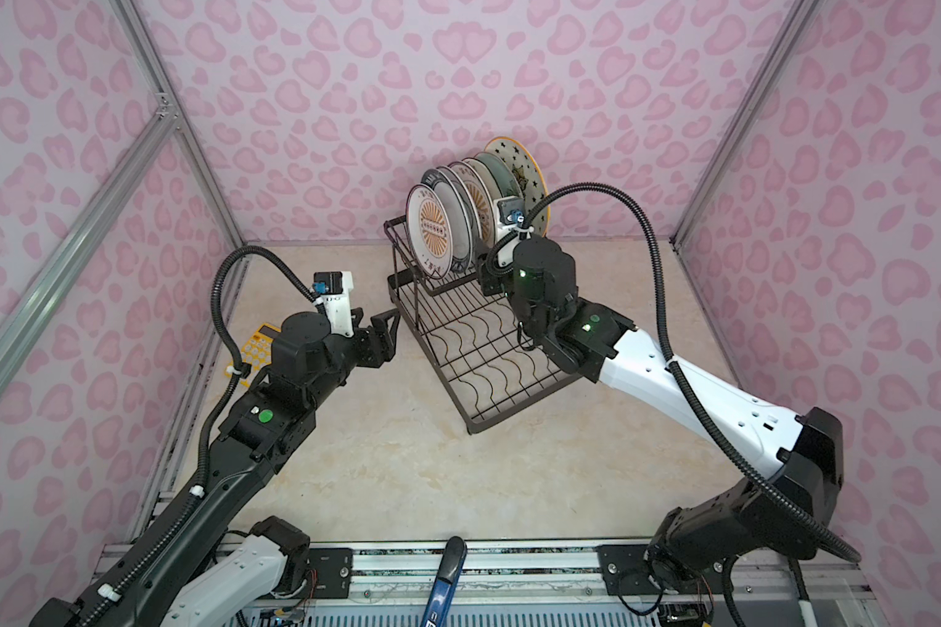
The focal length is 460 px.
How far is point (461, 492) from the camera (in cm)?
83.5
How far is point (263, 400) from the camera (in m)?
0.534
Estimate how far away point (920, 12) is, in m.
0.649
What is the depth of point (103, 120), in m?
0.786
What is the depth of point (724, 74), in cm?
92.7
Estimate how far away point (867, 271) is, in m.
0.744
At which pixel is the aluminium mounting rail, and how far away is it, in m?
(501, 582), 0.743 m
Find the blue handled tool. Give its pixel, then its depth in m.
(455, 552), 0.718 m
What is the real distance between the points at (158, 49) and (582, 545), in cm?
118.6
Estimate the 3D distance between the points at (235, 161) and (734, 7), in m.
1.057
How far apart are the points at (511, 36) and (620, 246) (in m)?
0.615
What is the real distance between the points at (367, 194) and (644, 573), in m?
0.945
